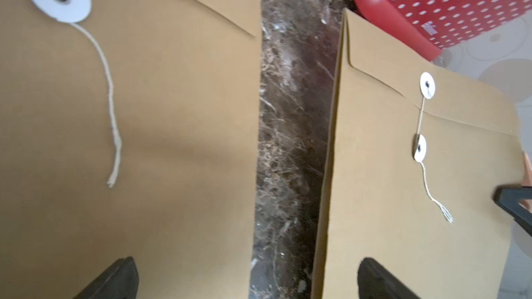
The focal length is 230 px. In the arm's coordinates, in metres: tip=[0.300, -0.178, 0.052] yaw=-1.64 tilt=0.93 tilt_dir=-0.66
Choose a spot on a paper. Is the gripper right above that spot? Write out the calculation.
Paper: at (29, 224)
Going straight down, the gripper lands at: (203, 255)
Offset right in the image ≈ -0.075 m
Offset up in the image ≈ 0.018 m
Image right, in the arm's axes = (cos(yaw), sin(yaw)) = (cos(-1.64), sin(-1.64)) = (-0.069, -0.998)
Image up, in the arm's axes = (-sin(yaw), cos(yaw)) = (0.998, -0.069)
Move = offset right × image right + offset up × image up = -0.075 × (-0.069, -0.998) + 0.018 × (0.998, -0.069) = (0.023, 0.074) m
Goal = tip + move = (0.300, -0.178) + (0.023, 0.074) = (0.323, -0.104) m
Distance to move = √(0.023² + 0.074²) = 0.077 m
Lined up (within 0.02 m)? 0.077 ≥ 0.02, so no
